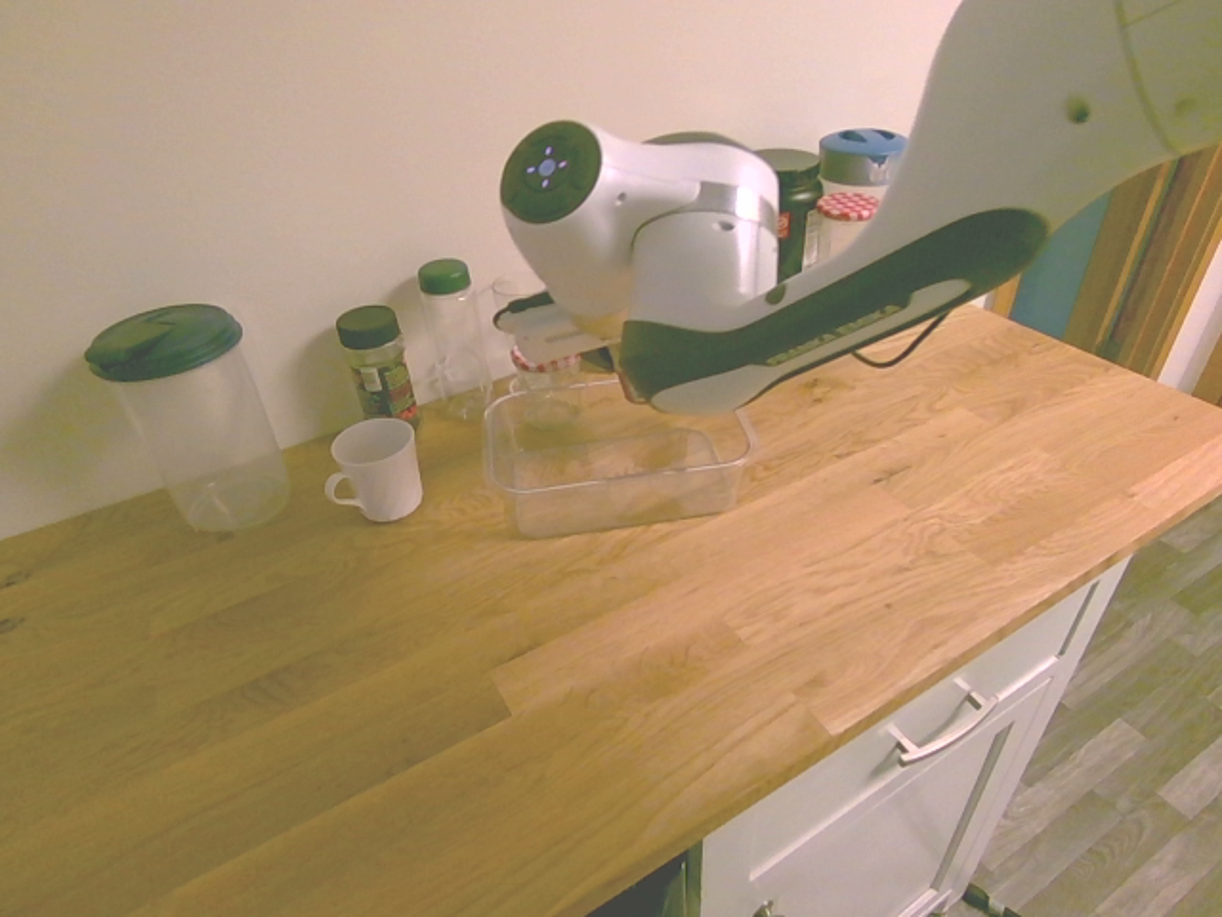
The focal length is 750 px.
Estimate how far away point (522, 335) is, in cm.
63.7
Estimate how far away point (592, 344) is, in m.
0.682
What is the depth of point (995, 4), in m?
0.307
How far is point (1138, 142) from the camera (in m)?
0.301
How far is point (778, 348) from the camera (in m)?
0.413
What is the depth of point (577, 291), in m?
0.522
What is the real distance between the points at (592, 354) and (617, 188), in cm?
28.3
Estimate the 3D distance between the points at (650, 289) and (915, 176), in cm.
17.4
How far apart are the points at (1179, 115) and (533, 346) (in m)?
0.467
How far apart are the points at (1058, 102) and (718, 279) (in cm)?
19.4
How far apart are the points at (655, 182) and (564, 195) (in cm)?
5.6
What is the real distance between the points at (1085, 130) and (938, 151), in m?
0.055
